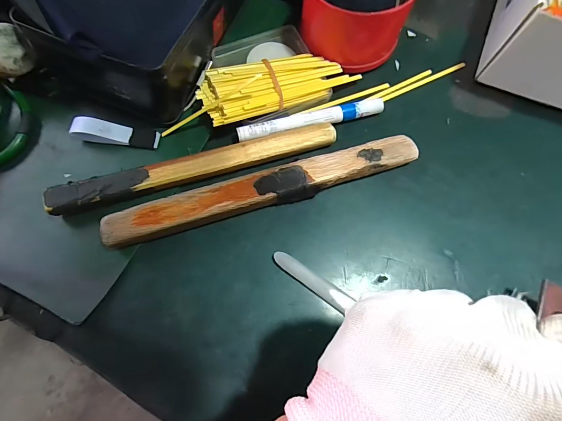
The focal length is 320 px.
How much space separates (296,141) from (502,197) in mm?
187

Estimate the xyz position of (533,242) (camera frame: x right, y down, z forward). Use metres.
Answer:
(0.210, 0.027, 0.294)

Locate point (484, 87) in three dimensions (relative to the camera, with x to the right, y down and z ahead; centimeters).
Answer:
(20.2, -12.4, 34.6)

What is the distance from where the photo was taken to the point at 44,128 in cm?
30.4

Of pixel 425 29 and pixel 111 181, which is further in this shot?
pixel 425 29

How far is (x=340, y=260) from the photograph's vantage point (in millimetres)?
281

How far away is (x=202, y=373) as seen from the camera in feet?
0.773

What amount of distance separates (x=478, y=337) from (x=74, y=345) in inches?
10.34

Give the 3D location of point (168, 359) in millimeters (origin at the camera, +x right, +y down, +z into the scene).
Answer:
(-86, 113, 237)

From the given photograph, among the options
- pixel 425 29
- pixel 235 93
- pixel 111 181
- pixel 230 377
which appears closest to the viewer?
pixel 230 377

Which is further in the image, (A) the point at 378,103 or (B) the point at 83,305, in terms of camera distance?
(A) the point at 378,103

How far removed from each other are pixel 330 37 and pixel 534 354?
1.004 feet

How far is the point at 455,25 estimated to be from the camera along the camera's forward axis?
1.241ft

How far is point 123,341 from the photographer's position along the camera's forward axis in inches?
9.28

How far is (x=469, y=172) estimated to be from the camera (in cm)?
30.8

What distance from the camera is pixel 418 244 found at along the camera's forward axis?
0.287 m

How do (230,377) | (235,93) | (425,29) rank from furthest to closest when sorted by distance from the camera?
(425,29), (235,93), (230,377)

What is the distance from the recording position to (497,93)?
345mm

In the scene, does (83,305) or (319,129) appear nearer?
(83,305)

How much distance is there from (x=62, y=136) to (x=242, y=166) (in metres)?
0.188

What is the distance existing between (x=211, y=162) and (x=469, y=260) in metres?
0.233

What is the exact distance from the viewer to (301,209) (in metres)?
0.294
